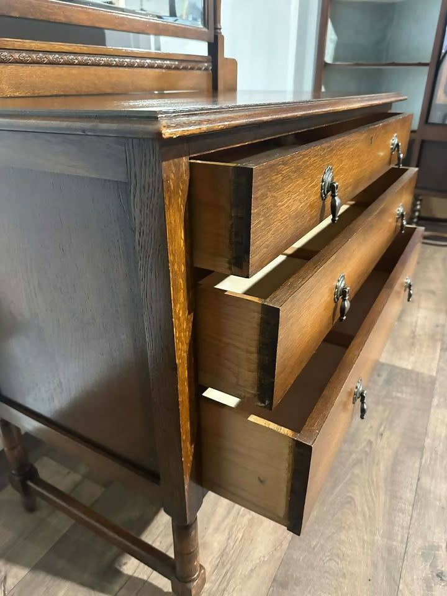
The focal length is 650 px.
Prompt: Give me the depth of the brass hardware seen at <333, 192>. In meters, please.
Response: 1.033 meters.

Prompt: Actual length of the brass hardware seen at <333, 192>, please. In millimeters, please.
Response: 87 millimeters.

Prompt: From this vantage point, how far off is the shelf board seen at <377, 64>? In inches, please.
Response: 104.8 inches.

